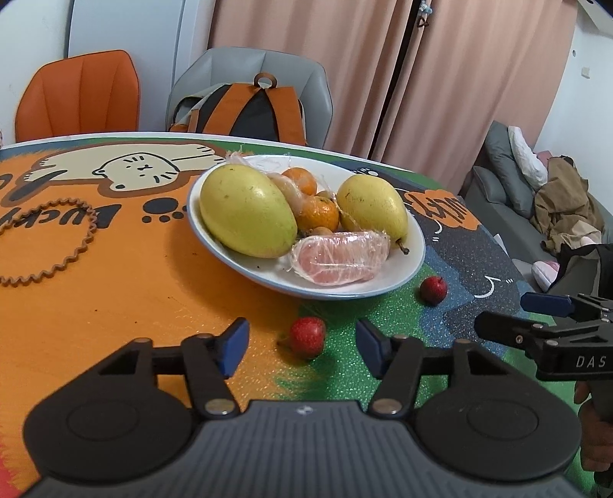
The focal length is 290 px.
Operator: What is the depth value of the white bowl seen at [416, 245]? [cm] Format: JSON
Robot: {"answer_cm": 23.3}
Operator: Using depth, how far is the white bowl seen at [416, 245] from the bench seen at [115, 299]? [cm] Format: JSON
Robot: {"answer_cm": 24.3}
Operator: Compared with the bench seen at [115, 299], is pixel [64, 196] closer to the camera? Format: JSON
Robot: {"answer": false}
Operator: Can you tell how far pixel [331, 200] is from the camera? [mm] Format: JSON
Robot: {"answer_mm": 262}
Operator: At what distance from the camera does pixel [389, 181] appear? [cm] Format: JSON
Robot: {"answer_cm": 44.0}
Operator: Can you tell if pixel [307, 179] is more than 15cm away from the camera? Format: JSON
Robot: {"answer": true}
